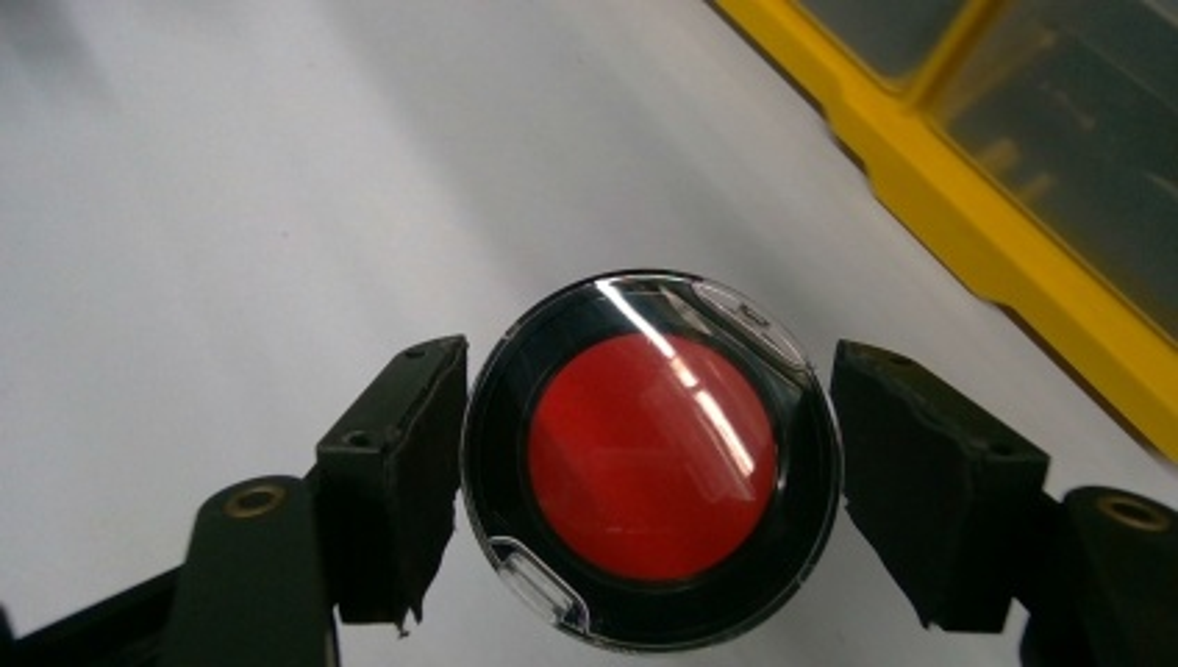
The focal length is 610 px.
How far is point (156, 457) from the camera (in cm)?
18.3
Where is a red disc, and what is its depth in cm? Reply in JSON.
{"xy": [651, 451], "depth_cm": 8.0}
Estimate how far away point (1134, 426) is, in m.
0.181
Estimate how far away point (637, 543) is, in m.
0.077
